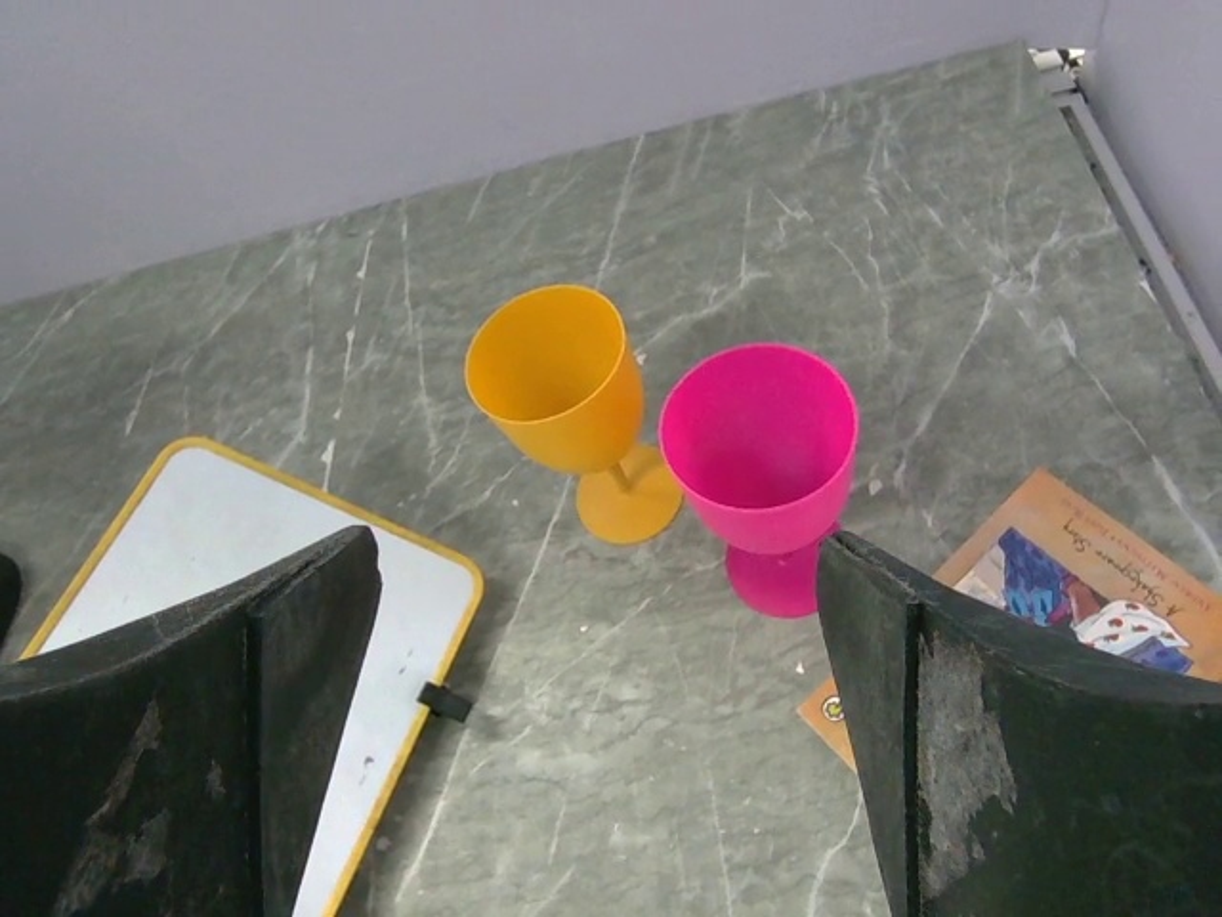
If the orange plastic goblet near <554, 373>'s image x-coordinate (increasing rightward) were mistakenly reported using the pink plastic goblet near <757, 438>'s, would the value be too small or too large?
Too large.

If the image is turned a quarter turn clockwise, does the orange plastic goblet near <554, 373> end up higher or lower than the pink plastic goblet near <757, 438>?
Higher.

